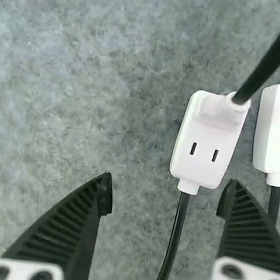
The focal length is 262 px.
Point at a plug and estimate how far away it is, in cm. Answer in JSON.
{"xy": [217, 108], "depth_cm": 12.3}
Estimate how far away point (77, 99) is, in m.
0.161
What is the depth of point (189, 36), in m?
0.158
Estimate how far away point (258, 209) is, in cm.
10.2
